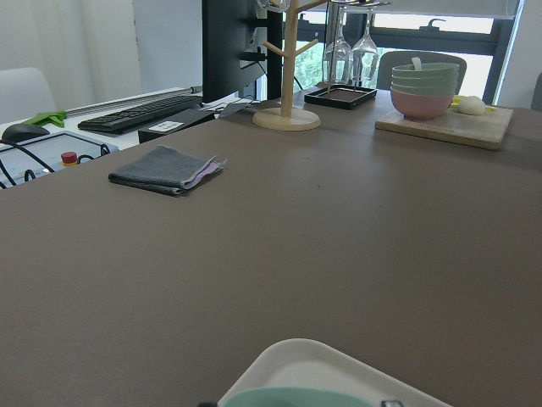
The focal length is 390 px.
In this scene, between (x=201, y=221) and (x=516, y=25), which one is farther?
(x=516, y=25)

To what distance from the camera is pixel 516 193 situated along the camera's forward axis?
555 millimetres

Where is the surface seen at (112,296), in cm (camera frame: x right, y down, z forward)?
(-13.8, 7.8, 34.1)

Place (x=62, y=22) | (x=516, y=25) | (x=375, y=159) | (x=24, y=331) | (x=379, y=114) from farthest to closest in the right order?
1. (x=62, y=22)
2. (x=516, y=25)
3. (x=379, y=114)
4. (x=375, y=159)
5. (x=24, y=331)

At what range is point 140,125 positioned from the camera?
111.7 cm

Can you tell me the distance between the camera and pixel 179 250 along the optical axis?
1.336 feet

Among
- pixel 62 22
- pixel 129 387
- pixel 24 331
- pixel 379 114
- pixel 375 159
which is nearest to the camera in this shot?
pixel 129 387

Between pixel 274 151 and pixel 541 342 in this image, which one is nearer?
pixel 541 342

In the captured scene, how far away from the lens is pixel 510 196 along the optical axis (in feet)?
1.789

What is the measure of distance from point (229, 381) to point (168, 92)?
4.456 feet

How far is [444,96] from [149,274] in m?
0.692

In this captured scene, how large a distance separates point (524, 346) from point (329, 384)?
16.1 cm

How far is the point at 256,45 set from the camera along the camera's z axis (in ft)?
3.479

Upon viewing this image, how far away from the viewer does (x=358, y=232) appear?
448 millimetres

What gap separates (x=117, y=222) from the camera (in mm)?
453

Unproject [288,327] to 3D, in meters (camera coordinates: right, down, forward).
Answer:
(0.013, 0.097, 0.314)

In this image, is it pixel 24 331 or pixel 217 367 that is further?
pixel 24 331

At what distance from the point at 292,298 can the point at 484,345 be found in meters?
0.154

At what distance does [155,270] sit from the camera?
376mm

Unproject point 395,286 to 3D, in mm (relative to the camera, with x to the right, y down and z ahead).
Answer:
(114, 74, 364)

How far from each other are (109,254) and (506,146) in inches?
28.51

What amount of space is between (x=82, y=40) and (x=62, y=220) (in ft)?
6.803

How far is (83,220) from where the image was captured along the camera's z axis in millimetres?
455
